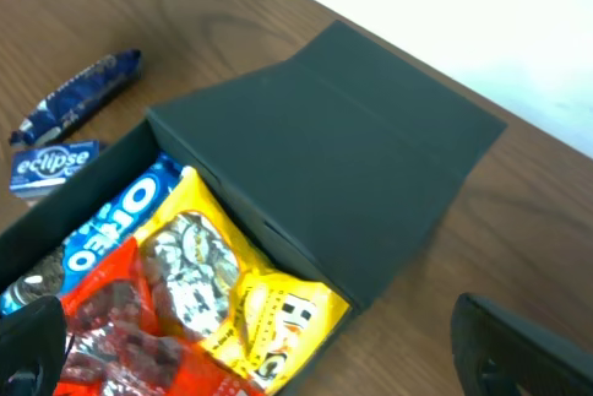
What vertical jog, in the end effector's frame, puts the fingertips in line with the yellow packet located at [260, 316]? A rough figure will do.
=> down by 11 centimetres
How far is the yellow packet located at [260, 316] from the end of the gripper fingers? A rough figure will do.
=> 16 centimetres
